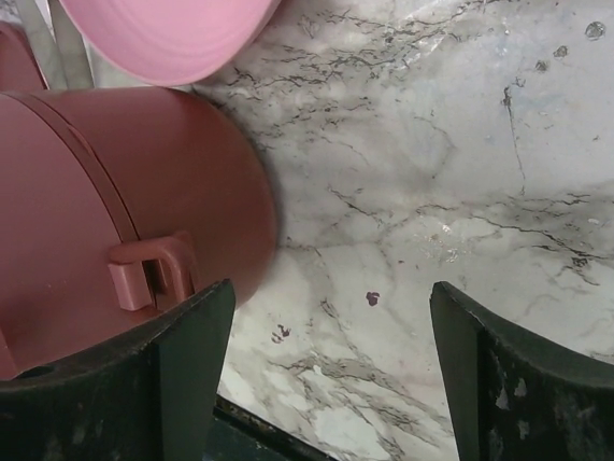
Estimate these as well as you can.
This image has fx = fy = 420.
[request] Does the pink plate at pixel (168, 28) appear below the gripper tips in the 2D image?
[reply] no
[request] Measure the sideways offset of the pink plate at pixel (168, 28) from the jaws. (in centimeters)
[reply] 9.5 centimeters left
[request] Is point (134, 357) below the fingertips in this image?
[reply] yes
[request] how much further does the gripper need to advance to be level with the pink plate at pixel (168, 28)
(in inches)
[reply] 6.4 inches
